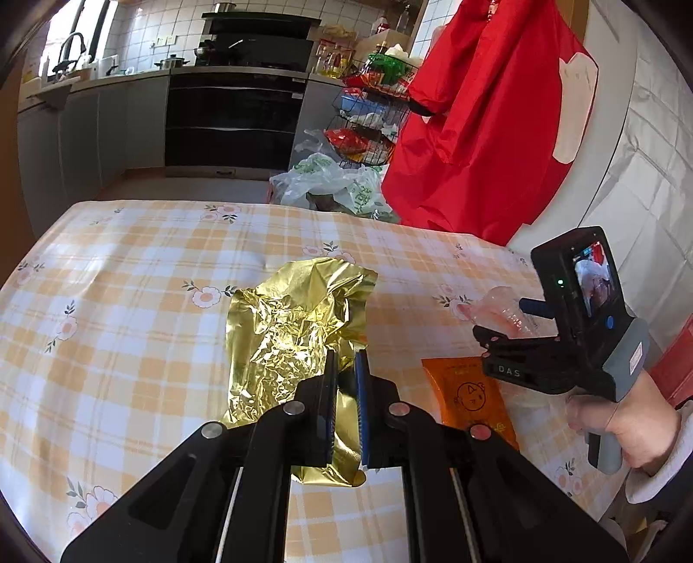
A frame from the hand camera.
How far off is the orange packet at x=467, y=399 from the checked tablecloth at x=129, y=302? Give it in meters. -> 0.339 metres.
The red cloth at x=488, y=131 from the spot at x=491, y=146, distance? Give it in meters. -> 0.029 metres.
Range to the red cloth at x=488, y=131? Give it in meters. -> 0.355 metres.
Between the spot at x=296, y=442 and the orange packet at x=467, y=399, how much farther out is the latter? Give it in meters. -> 0.142 metres.
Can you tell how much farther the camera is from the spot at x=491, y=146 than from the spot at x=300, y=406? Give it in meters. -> 0.292 metres.
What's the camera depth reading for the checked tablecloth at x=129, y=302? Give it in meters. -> 0.203 metres.
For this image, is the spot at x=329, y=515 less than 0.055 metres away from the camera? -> No.
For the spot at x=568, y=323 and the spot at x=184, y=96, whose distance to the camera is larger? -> The spot at x=184, y=96.
